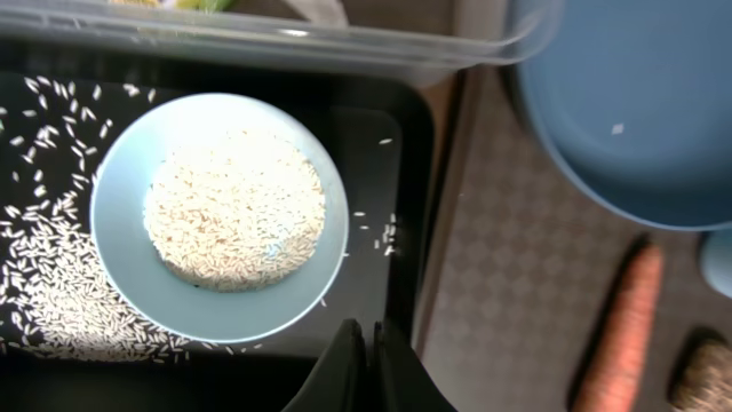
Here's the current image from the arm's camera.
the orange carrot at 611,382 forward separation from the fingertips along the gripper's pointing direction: 9 cm.
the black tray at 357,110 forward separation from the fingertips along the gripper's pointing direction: 16 cm.
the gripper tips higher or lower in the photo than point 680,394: Higher.
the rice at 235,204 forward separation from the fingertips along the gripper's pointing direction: 12 cm.
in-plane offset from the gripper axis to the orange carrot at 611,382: Right: 16 cm, down: 13 cm.
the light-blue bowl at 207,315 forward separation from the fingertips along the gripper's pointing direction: 8 cm.
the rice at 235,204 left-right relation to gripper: Left.
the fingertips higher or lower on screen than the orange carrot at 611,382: Higher.
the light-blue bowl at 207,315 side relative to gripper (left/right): Left.
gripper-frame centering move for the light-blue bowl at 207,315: Left: 9 cm, down: 7 cm.
